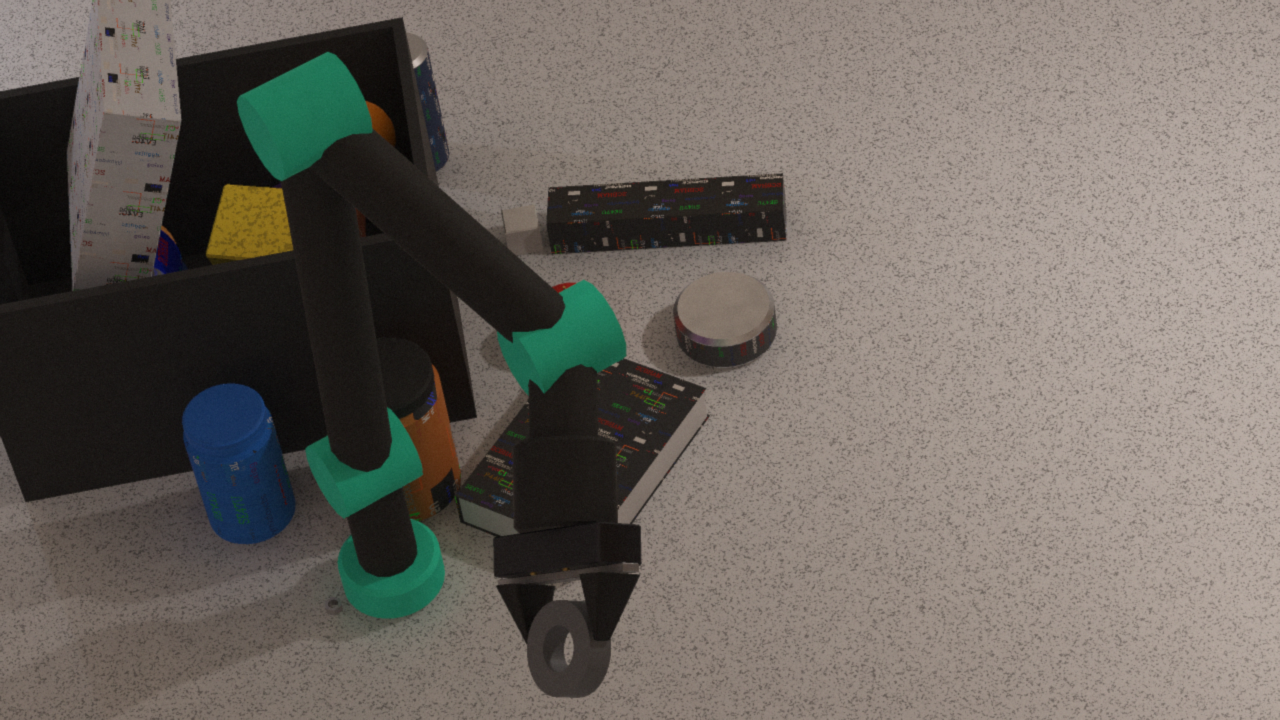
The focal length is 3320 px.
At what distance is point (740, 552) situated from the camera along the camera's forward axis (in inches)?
103.51

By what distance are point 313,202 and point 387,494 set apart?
366 mm

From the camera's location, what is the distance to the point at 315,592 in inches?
104.27

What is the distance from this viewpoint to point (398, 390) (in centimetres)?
259.8

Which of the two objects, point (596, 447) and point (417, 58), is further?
point (417, 58)

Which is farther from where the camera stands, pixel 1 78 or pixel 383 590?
pixel 1 78

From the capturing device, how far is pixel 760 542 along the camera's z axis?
2634 mm

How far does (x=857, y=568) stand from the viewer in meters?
2.606

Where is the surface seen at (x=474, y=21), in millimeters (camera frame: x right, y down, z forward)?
(-154, -315, 3093)

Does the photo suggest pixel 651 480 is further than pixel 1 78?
No

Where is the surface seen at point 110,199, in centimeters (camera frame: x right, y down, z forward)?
(-41.1, -12.5, 258.0)

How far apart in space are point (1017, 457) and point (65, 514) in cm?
78.1

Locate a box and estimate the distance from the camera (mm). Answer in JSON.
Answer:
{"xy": [122, 141], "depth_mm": 2549}

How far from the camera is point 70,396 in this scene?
2665 mm

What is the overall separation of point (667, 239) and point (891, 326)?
8.56 inches

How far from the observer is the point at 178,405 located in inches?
105.97

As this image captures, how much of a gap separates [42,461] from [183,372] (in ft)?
0.494

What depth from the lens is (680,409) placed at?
2692mm
